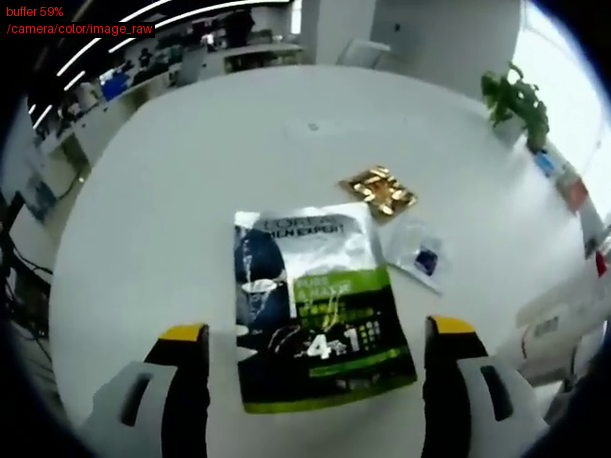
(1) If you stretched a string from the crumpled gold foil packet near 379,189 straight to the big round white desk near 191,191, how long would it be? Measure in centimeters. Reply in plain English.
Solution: distance from the crumpled gold foil packet near 379,189 to the big round white desk near 191,191 is roughly 20.3 cm
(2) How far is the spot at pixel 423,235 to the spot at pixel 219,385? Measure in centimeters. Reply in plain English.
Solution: The actual distance between the spot at pixel 423,235 and the spot at pixel 219,385 is close to 21.2 cm.
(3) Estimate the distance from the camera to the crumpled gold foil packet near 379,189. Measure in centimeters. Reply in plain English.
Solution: Measured from the camera, the crumpled gold foil packet near 379,189 is 20.2 cm away.
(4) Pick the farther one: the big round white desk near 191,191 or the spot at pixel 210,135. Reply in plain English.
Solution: Checking the big round white desk near 191,191 against the spot at pixel 210,135, the farther from the camera turns out to be the spot at pixel 210,135.
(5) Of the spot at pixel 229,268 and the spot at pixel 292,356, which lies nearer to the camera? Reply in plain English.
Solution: Measured from the camera, the closer of the spot at pixel 229,268 and the spot at pixel 292,356 is the spot at pixel 292,356.
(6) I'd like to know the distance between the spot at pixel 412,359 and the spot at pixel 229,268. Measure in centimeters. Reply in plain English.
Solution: Between the spot at pixel 412,359 and the spot at pixel 229,268, the distance is 15.3 cm.
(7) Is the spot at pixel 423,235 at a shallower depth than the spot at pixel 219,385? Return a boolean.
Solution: false
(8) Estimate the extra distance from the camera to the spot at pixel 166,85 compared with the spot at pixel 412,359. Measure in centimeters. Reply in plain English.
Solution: The spot at pixel 166,85 sits deeper in the scene than the spot at pixel 412,359, by 120.2 cm.
